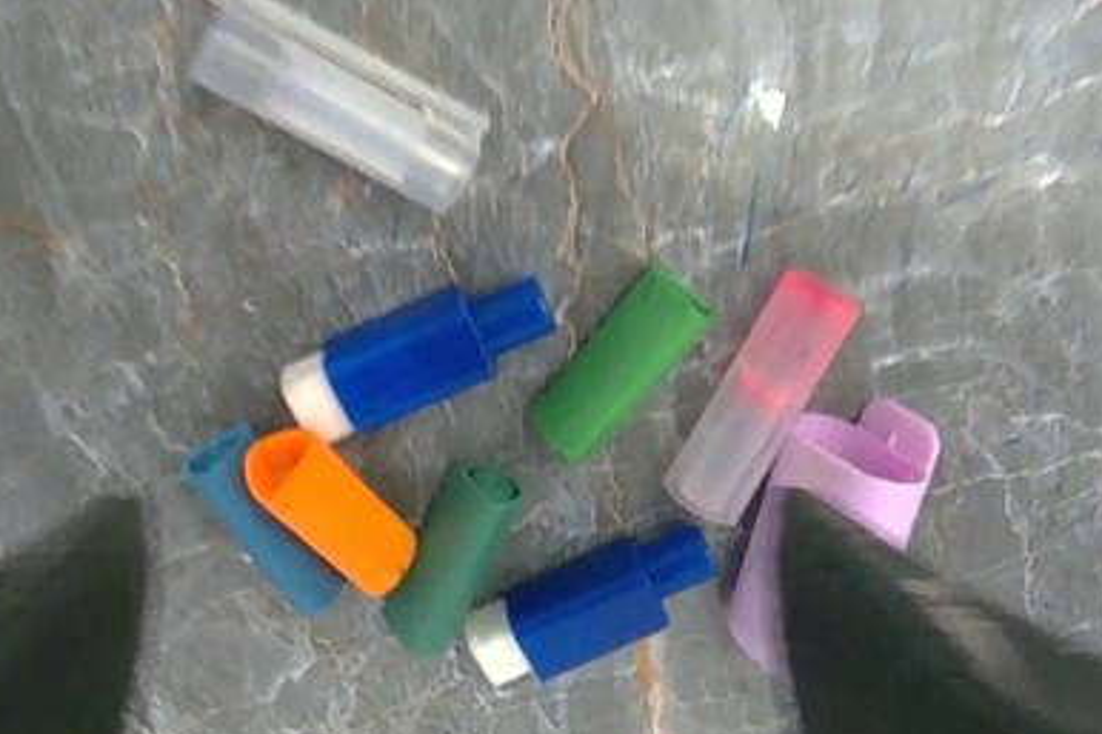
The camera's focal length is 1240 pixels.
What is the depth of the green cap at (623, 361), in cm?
18.8
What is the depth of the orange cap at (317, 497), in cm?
19.4
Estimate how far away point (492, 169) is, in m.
0.179
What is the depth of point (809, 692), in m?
0.131
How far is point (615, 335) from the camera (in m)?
0.183
